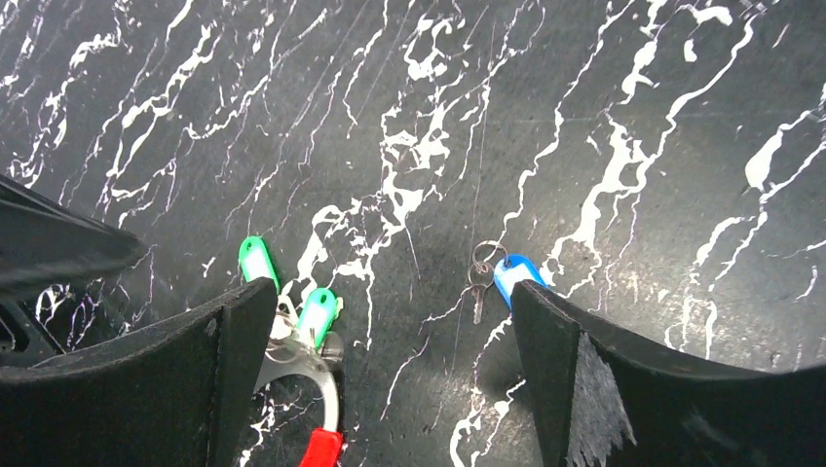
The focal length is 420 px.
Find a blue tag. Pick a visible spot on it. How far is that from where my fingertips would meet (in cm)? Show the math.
Where the fingertips would meet: at (391, 287), depth ~ 14.9 cm
Blue tag: at (520, 269), depth ~ 21.4 cm
Forward = object depth - fingertip depth = 21.4 - 14.9 = 6.5 cm
Right of the fingertips ~ 6.2 cm
Down from the fingertips ~ -0.1 cm
Total distance = sqrt(forward**2 + right**2 + down**2) = sqrt(6.5**2 + 6.2**2 + (-0.1)**2) = 9.0 cm
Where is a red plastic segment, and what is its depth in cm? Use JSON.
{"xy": [325, 442], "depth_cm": 23.1}
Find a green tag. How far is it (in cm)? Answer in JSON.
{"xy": [253, 257], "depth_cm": 27.3}
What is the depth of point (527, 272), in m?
0.212
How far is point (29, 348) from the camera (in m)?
0.347
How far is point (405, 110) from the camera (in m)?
0.257
